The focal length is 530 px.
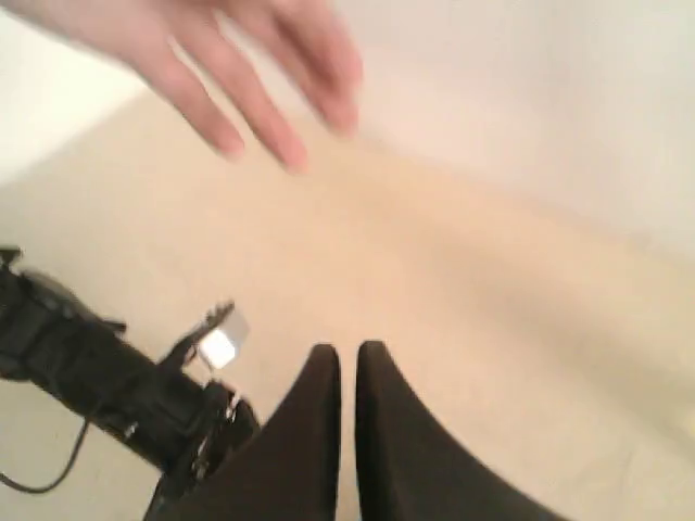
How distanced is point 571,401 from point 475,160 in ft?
0.989

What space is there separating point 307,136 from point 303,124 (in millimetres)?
41

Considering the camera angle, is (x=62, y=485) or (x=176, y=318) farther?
(x=176, y=318)

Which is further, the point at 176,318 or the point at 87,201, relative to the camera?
the point at 87,201

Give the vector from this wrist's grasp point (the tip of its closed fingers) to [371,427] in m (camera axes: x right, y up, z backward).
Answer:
(0.005, 0.002, 0.037)

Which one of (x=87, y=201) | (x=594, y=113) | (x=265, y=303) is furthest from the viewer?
(x=87, y=201)

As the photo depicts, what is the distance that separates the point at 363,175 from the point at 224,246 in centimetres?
22.3

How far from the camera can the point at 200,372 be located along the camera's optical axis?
1.857 feet

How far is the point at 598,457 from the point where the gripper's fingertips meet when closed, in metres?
0.418

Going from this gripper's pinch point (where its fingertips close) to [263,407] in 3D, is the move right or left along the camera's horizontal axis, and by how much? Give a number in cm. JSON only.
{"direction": "left", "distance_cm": 8.0}

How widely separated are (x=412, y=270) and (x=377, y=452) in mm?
553

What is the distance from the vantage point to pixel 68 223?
2.641 ft

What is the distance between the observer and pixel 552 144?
56.5cm

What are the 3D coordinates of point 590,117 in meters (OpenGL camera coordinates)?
(0.232, 0.114, -0.512)

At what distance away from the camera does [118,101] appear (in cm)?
97.8

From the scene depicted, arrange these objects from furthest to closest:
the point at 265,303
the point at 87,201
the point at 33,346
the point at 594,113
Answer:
the point at 87,201 → the point at 265,303 → the point at 594,113 → the point at 33,346

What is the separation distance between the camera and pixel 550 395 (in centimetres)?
49.3

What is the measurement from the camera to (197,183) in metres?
0.826

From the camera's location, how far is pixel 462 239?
64.9 cm

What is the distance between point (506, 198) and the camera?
26.09 inches

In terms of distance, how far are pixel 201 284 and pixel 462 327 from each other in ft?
1.051

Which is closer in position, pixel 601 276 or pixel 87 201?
pixel 601 276

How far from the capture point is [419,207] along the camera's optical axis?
2.304 ft

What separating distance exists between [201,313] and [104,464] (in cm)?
18.2

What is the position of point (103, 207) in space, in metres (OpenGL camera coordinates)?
(-0.368, 0.046, -0.820)

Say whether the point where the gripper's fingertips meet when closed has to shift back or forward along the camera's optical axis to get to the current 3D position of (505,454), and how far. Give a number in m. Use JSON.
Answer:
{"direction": "forward", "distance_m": 0.341}

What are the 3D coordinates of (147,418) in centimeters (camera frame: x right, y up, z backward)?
(-14.4, -13.1, -39.1)
